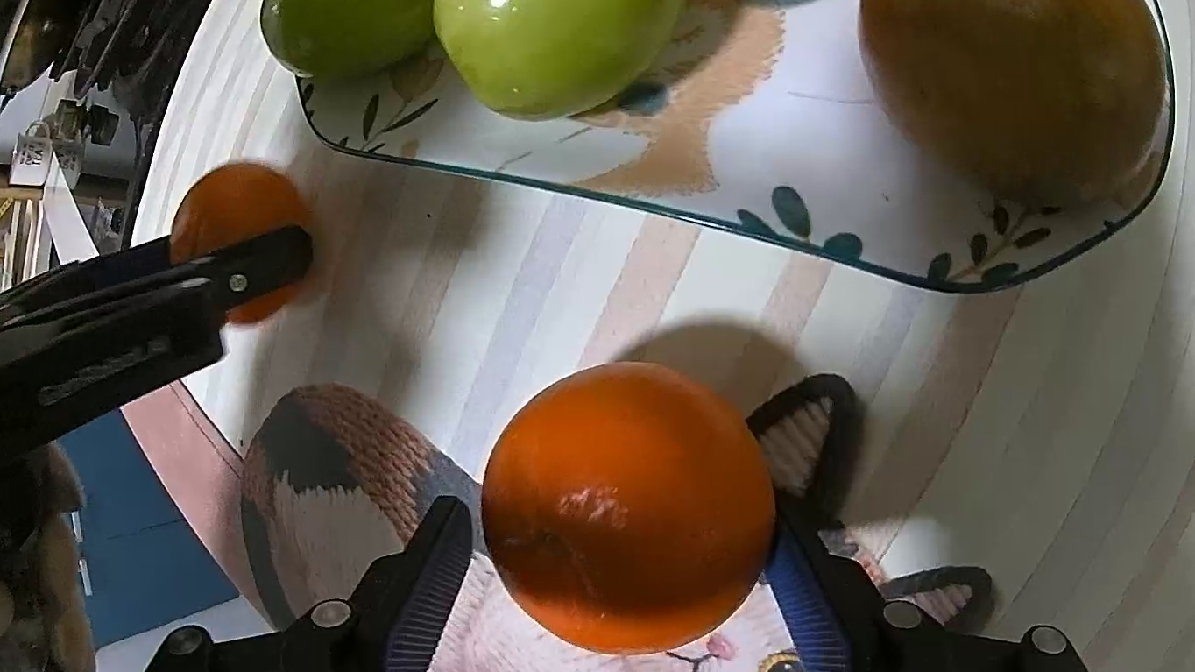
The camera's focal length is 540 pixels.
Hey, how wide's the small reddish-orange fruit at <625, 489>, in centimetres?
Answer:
That'd be about 5.5 cm.
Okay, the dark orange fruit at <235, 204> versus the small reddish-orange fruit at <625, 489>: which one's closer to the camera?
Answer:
the small reddish-orange fruit
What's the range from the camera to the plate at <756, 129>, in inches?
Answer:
4.7 in, roughly.
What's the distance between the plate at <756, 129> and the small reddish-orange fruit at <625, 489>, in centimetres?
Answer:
roughly 8.9 cm
